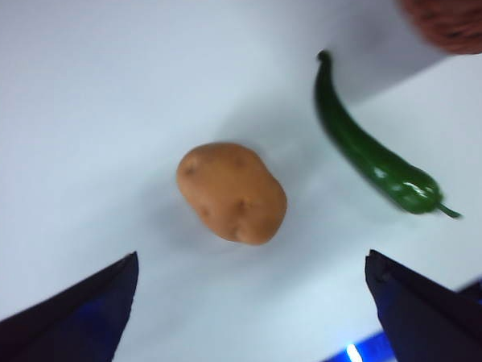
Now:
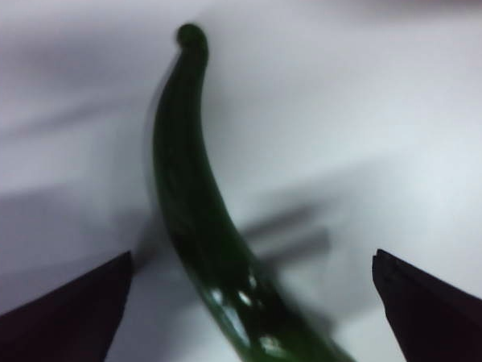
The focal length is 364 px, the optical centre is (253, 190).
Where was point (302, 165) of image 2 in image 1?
[390, 109]
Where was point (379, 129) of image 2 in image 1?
[428, 84]
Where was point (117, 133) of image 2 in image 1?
[303, 112]
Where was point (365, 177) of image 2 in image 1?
[425, 109]
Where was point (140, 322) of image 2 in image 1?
on the gripper
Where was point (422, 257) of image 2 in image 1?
[470, 144]
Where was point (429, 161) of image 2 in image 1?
[462, 94]
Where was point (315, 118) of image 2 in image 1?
[391, 87]
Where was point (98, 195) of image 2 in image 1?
[300, 137]
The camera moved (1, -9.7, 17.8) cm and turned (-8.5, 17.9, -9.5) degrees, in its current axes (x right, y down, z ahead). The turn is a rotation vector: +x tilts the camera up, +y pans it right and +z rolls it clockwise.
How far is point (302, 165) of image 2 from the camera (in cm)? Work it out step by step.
In image 1: (390, 109)
Lens distortion: small
Without the rotation = (390, 109) rotated by (8.5, -17.9, 9.5) degrees = (289, 72)
Disparity in y = 72 − 165 = -93 px
Pixels from centre = 72 − 190 = -118 px
Depth = (focal length × move down − pixels from centre × move ahead) ÷ disparity = (364 × (-9.7) − (-118) × 17.8) ÷ (-93) = (-3530.8 − (-2100.4)) ÷ (-93) = -1430.4 ÷ (-93) = 15.4 cm
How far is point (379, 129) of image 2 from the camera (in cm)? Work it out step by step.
In image 1: (428, 84)
Lens distortion: small
Without the rotation = (428, 84) rotated by (8.5, -17.9, 9.5) degrees = (326, 57)
Disparity in y = 57 − 129 = -72 px
Pixels from centre = 57 − 190 = -133 px
Depth = (focal length × move down − pixels from centre × move ahead) ÷ disparity = (364 × (-9.7) − (-133) × 17.8) ÷ (-72) = (-3530.8 − (-2367.4)) ÷ (-72) = -1163.4 ÷ (-72) = 16.2 cm
